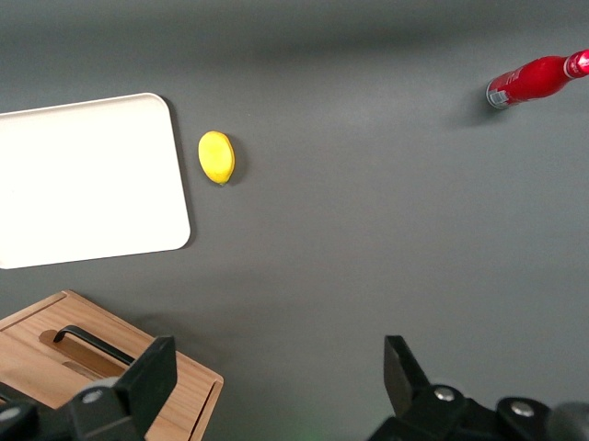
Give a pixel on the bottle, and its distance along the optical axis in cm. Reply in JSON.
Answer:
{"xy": [532, 81], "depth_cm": 46.1}

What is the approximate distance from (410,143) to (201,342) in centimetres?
52.6

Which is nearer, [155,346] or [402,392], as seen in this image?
[402,392]

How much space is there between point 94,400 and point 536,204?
2.304 ft

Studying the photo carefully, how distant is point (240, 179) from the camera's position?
0.618 m

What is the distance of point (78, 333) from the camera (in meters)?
0.540

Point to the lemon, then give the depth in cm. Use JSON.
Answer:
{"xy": [217, 155], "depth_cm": 57.3}

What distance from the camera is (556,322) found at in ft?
2.125

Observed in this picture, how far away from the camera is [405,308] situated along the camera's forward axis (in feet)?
2.131

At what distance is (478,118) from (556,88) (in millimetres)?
147

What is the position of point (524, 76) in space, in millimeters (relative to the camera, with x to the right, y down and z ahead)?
(306, -196, 477)

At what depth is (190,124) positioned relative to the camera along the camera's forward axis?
605 millimetres

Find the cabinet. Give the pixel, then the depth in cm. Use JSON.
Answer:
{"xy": [110, 367], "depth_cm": 55.0}

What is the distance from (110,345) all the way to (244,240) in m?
0.271

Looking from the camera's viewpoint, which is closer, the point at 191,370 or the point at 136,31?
the point at 136,31

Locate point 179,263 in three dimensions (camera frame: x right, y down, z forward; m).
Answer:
(-0.217, 0.077, 0.645)

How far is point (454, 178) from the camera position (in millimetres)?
609

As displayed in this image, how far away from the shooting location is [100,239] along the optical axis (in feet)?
2.100

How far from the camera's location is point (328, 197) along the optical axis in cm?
61.9

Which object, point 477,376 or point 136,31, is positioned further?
point 477,376
